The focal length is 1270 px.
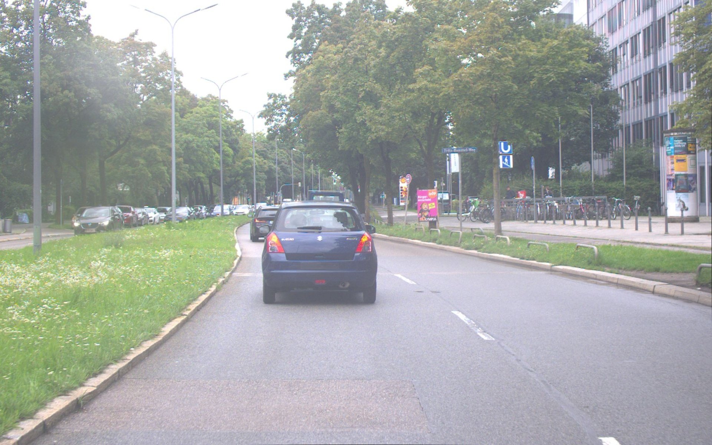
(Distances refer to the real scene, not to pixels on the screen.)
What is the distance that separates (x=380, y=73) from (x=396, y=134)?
486 inches

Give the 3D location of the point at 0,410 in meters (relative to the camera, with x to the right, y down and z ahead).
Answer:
(-2.19, 1.18, 7.85)

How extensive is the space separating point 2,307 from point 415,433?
786cm

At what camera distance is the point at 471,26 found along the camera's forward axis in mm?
40702

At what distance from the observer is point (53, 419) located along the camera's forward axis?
8307 millimetres

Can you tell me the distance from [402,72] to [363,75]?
9023 mm

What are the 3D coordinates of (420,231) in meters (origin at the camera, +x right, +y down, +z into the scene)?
(2.66, 0.54, 50.45)

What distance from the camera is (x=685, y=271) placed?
76.4 ft

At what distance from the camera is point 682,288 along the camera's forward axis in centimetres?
1996

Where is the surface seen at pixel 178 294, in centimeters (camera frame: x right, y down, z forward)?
(-231, 100, 1676)

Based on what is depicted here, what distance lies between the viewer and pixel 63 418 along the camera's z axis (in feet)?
27.6

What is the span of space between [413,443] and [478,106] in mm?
29478

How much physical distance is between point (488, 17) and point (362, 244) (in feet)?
74.9

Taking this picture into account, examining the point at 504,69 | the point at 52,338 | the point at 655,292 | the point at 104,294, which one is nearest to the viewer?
the point at 52,338

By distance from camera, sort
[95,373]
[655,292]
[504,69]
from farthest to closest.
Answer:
1. [504,69]
2. [655,292]
3. [95,373]

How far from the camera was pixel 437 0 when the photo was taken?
48210 mm

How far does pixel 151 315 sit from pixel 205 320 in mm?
1729

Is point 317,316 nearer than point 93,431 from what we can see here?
No

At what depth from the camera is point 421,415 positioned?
9.21 metres

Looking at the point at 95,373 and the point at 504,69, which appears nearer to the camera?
the point at 95,373

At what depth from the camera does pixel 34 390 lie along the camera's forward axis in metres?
8.72

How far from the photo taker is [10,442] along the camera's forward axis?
293 inches

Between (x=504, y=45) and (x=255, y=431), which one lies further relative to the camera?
(x=504, y=45)
